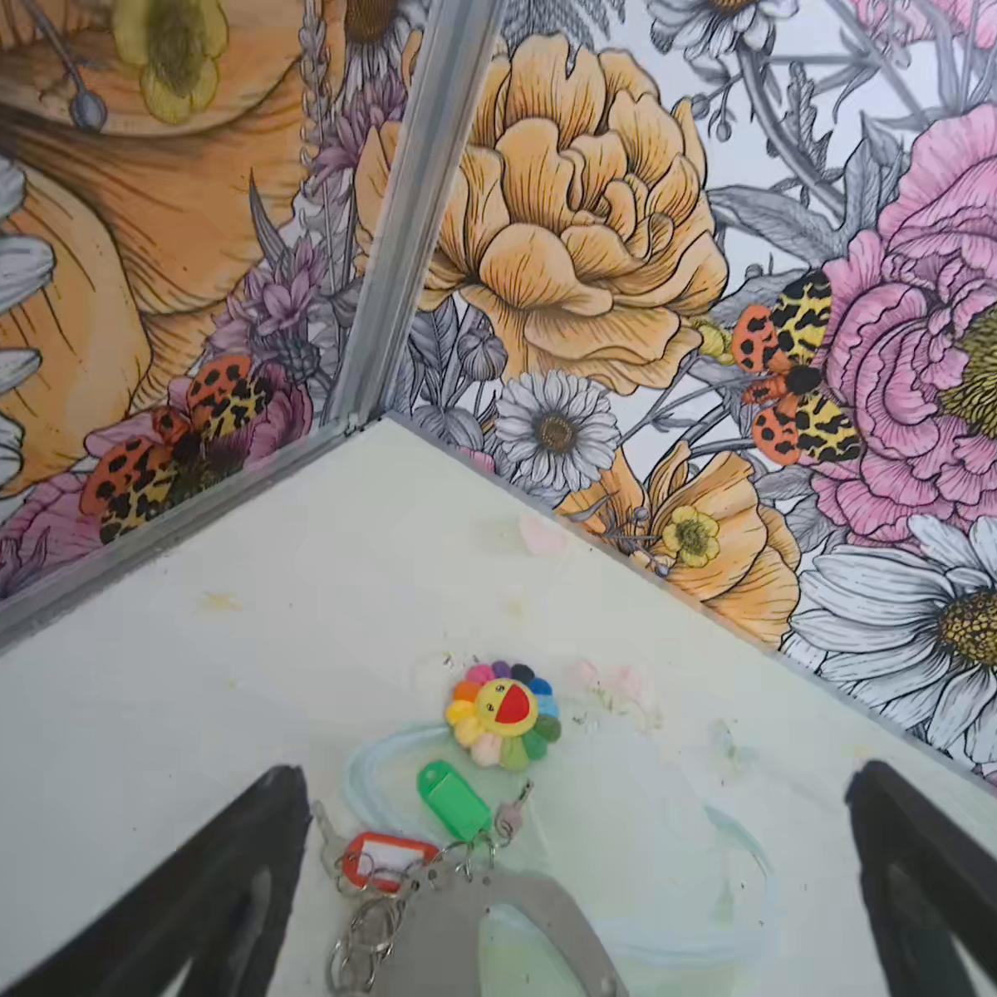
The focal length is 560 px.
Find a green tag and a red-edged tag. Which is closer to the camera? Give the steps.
Green tag: at (449, 794), depth ~ 31.0 cm
Red-edged tag: at (377, 857), depth ~ 27.4 cm
Depths: 27.4 < 31.0
Answer: red-edged tag
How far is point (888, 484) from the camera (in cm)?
49.4
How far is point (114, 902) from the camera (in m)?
0.223
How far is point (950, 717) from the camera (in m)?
0.564
